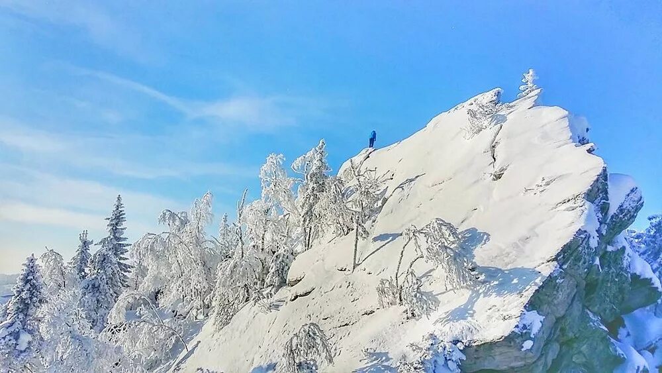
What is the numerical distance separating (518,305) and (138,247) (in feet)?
62.8

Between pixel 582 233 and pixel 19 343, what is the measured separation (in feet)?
65.4

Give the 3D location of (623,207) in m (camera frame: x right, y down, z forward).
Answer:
(12.20, 0.88, 19.25)

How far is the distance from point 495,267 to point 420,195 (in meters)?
7.08

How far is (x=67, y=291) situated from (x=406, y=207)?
57.8 ft

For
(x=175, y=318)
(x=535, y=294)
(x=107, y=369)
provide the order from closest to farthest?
(x=535, y=294) < (x=107, y=369) < (x=175, y=318)

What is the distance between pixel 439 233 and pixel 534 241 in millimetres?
3414

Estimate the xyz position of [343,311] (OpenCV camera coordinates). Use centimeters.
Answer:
(54, 521, 1931)

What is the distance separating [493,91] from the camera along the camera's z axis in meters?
28.0

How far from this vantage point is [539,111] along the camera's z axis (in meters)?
23.7

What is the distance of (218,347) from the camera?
838 inches

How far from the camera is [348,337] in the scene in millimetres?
17875

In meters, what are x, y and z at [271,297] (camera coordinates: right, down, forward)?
(-2.87, 5.39, 22.38)

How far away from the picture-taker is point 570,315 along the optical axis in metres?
16.8

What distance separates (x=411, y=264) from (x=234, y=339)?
29.9ft

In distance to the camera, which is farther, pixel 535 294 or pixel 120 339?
pixel 120 339

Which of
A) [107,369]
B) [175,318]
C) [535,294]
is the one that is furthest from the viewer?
[175,318]

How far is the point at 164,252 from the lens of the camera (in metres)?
25.2

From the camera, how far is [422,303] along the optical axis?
1619 cm

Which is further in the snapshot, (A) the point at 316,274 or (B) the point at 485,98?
(B) the point at 485,98

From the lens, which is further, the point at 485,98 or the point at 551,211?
the point at 485,98

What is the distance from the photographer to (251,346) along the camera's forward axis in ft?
65.8

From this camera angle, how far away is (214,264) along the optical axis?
2664 centimetres
